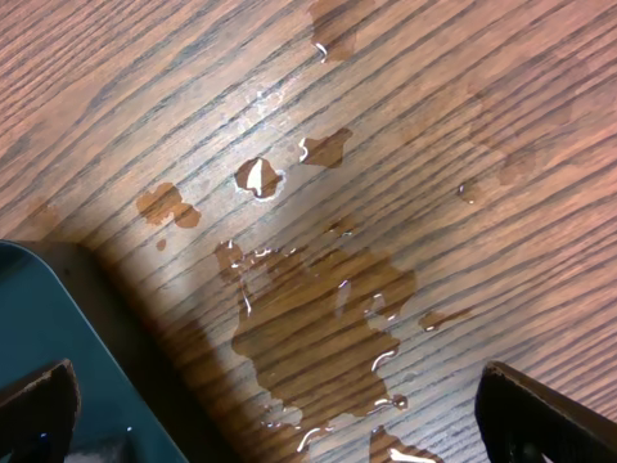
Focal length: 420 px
pixel x=21, y=113 range from camera:
16.6 cm
pixel x=590, y=142 depth from viewpoint:
17.2 cm
pixel x=589, y=93 range from camera:
17.0 cm
pixel x=187, y=320 distance from viewpoint:
17.8 cm
Euclidean pixel x=187, y=320–pixel x=589, y=93:
18.7 cm
range to pixel x=305, y=180:
17.2 cm
pixel x=548, y=189 z distance from camera:
17.4 cm
